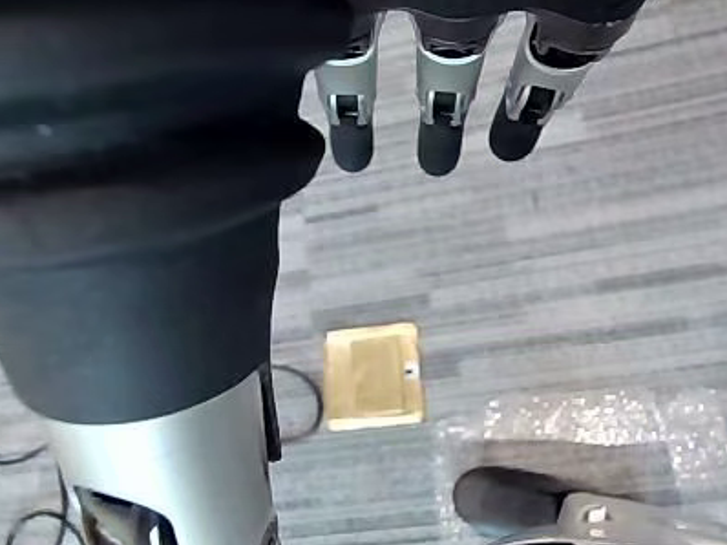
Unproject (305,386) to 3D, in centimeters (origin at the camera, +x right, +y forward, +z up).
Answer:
(-6.9, 65.7, -13.7)

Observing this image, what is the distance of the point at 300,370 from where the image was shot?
0.665 m

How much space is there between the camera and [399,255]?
0.681 meters

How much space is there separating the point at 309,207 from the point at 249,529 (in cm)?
65.0

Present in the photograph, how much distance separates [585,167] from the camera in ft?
2.128

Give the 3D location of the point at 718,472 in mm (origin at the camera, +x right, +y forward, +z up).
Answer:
(348, 532, -196)

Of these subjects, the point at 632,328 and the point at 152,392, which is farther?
the point at 632,328

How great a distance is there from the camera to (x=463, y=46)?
107 millimetres

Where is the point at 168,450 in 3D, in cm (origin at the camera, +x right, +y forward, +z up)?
(-2.5, 7.0, -2.3)

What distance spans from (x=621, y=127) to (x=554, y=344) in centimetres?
27.0

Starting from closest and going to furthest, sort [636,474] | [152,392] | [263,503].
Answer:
[152,392] → [263,503] → [636,474]

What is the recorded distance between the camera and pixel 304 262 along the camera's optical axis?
712 millimetres

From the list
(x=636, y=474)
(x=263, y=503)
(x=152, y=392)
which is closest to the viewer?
(x=152, y=392)

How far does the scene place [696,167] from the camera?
2.016 feet

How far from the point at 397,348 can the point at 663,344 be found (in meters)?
0.284

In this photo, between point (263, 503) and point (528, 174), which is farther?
point (528, 174)

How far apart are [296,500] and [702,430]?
43.4 centimetres

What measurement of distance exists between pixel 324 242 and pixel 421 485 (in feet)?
1.043

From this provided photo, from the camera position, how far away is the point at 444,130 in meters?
0.142

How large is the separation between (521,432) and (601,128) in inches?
14.40

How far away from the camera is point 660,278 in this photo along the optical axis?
1.947 feet

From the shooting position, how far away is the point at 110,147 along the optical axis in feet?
0.150

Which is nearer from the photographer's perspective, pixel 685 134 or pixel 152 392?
pixel 152 392
